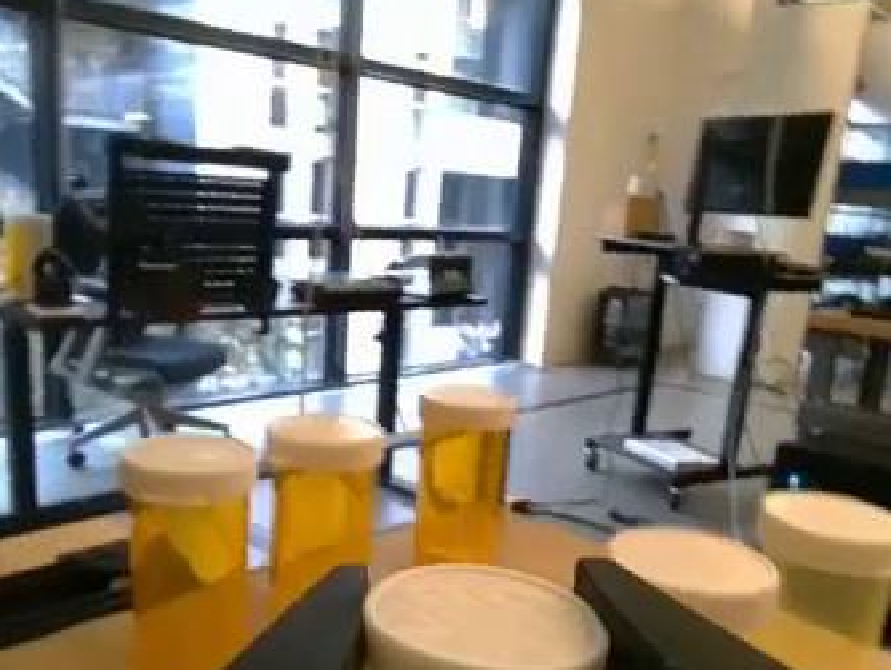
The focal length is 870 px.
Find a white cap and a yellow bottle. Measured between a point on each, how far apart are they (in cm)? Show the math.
White cap: at (484, 639), depth ~ 8.5 cm
Yellow bottle: at (324, 449), depth ~ 18.1 cm
Gap across the image ~ 3.0 cm
Depth gap = 18.1 - 8.5 = 9.6 cm
Straight-line distance = sqrt(gap across the image**2 + depth gap**2) = sqrt(3.0**2 + 9.6**2) = 10.1 cm
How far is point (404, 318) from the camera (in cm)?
322.8
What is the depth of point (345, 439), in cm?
18.4
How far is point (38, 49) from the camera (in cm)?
324.6
